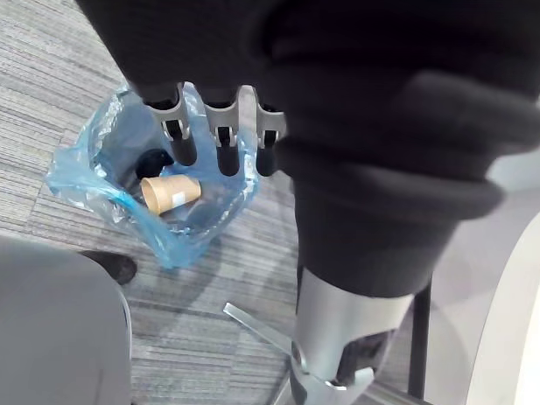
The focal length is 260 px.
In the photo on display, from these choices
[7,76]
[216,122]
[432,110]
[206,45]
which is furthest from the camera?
[7,76]

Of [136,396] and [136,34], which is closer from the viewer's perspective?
[136,34]

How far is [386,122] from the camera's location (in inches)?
1.95

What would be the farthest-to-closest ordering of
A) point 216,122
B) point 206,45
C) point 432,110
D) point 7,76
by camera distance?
point 7,76, point 216,122, point 206,45, point 432,110

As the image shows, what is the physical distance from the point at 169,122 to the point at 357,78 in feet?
0.39

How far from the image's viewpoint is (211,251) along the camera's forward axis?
2.042 feet

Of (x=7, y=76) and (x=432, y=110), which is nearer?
(x=432, y=110)

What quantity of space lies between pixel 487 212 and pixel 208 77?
7.9 centimetres

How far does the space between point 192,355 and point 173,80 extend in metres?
0.63

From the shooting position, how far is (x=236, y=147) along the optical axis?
0.18 m

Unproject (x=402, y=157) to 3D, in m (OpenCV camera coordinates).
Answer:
(0.026, -0.009, 0.051)

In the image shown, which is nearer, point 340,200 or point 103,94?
point 340,200

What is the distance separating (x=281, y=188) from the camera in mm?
734

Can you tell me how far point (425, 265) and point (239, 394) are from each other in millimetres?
691

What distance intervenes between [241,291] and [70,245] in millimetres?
357

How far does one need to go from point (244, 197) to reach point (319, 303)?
1.394 feet

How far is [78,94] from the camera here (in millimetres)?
556

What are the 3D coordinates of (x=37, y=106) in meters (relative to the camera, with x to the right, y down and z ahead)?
(-0.444, -0.184, 0.523)

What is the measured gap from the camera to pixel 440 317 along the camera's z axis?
30.03 inches

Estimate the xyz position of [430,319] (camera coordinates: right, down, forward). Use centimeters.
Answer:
(49.4, 36.2, 78.9)

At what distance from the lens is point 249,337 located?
0.63 meters

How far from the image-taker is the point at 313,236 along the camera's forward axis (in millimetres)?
67

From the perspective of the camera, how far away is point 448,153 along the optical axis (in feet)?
0.16
